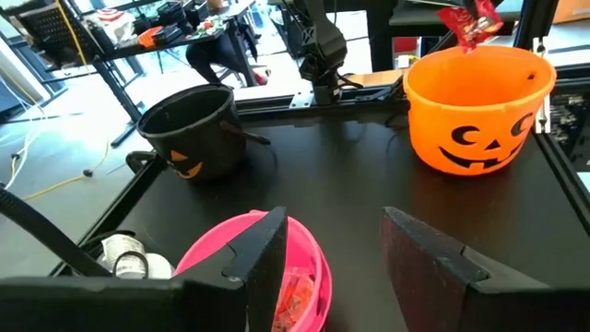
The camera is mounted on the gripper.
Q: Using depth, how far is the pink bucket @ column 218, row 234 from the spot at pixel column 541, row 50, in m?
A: around 0.55 m
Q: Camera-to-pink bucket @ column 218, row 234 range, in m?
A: around 0.32 m
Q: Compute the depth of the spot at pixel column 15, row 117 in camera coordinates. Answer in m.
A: around 4.08 m
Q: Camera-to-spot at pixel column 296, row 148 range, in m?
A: around 0.59 m
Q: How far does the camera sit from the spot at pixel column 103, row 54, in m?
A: around 2.11 m
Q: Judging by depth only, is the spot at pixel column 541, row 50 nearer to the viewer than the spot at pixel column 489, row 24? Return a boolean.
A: false
